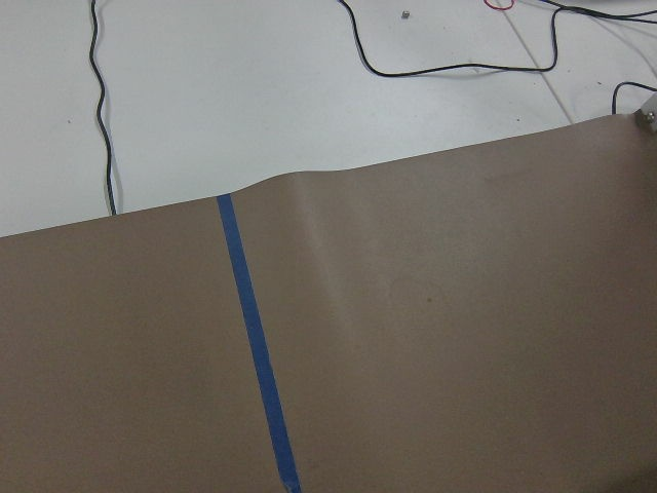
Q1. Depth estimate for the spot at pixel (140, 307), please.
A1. 0.313 m.

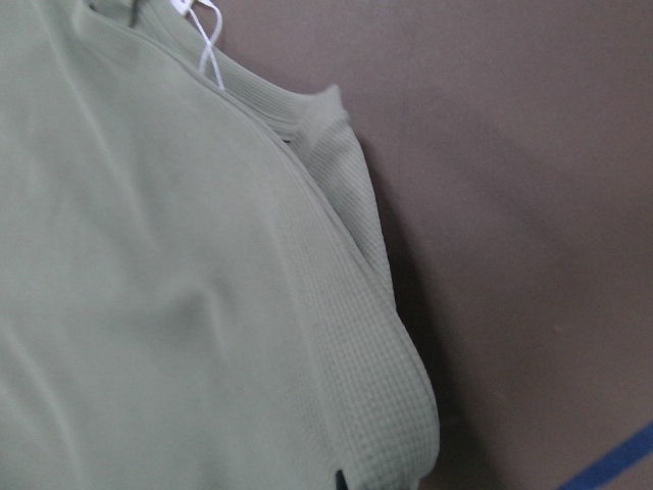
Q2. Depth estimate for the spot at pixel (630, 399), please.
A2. 0.205 m.

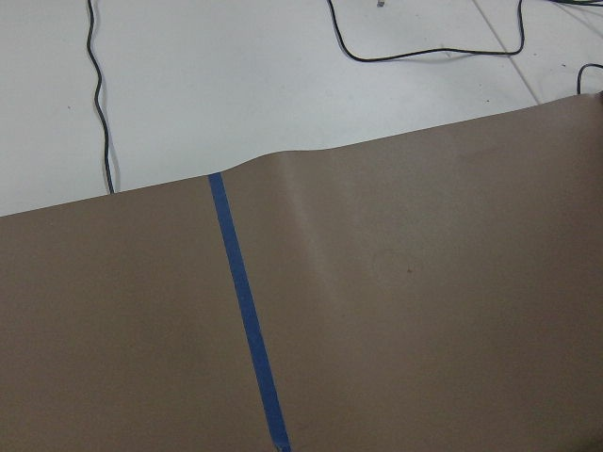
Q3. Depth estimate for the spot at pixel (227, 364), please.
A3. 0.288 m.

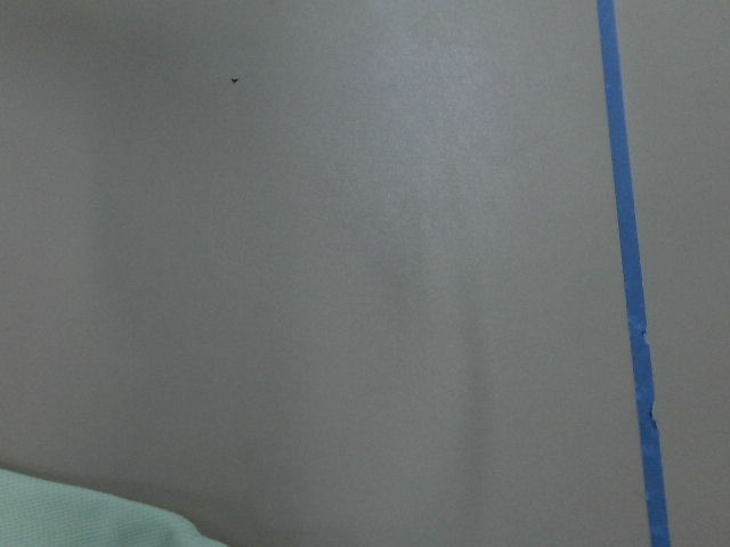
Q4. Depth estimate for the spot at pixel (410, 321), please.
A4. 0.276 m.

